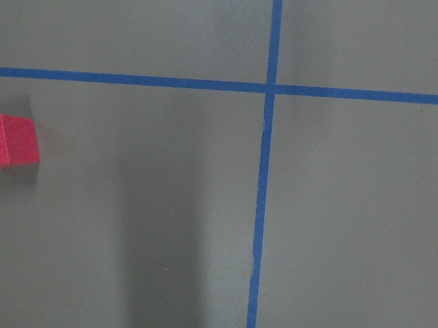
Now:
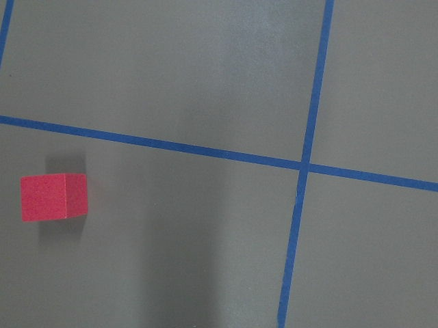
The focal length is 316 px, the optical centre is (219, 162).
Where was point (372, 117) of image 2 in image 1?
[341, 27]
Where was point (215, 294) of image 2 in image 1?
[185, 234]
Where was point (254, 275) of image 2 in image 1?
[225, 210]
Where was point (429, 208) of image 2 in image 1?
[407, 121]
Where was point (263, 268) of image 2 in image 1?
[235, 202]
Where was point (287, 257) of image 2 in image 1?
[259, 189]
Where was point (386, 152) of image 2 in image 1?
[358, 65]
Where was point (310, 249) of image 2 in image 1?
[283, 178]
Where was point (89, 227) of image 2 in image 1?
[43, 176]
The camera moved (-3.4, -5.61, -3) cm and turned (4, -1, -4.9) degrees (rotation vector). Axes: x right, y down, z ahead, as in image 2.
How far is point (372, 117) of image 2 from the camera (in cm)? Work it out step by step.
Same point in image 1: (341, 27)
Lens distortion: small
With the camera's turn undone = (341, 27) rotated by (-4, 1, 4.9) degrees = (354, 62)
Disparity in y = 62 - 117 = -55 px
Pixels from centre = 62 - 162 = -100 px
Depth = (focal length · move down - pixels from centre · move ahead) / disparity = (316 · (-5.61) - (-100) · (-3)) / (-55) = (-1772.76 - 300) / (-55) = -2072.76 / (-55) = 37.7 cm
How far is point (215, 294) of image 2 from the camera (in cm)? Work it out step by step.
Same point in image 1: (185, 234)
Lens distortion: small
With the camera's turn undone = (185, 234) rotated by (-4, 1, 4.9) degrees = (183, 254)
Disparity in y = 254 - 294 = -40 px
Pixels from centre = 254 - 162 = 92 px
Depth = (focal length · move down - pixels from centre · move ahead) / disparity = (316 · (-5.61) - 92 · (-3)) / (-40) = (-1772.76 - (-276)) / (-40) = -1496.76 / (-40) = 37.4 cm
